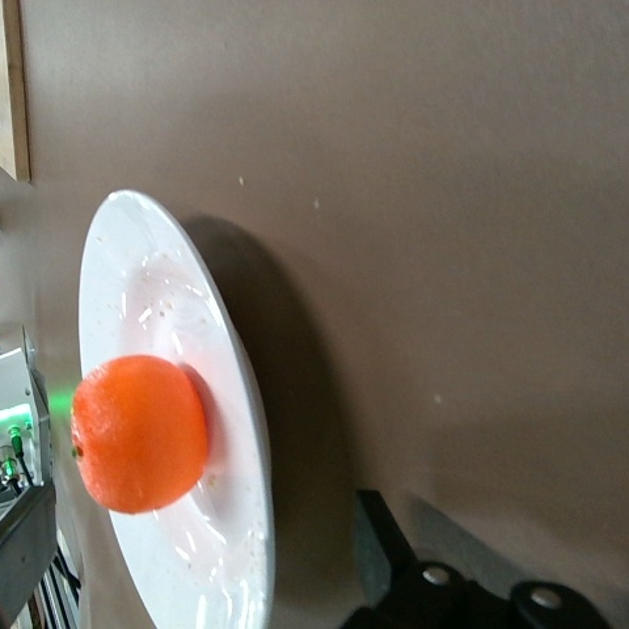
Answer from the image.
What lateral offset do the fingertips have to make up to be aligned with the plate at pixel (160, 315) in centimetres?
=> 3.2 left
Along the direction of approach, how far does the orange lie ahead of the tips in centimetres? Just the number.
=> 6.0
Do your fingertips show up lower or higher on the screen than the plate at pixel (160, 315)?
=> lower
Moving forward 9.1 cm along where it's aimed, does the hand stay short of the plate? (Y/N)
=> Y
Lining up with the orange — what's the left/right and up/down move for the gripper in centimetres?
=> 3.3 left, then 0.1 up
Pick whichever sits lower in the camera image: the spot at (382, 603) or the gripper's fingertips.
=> the spot at (382, 603)
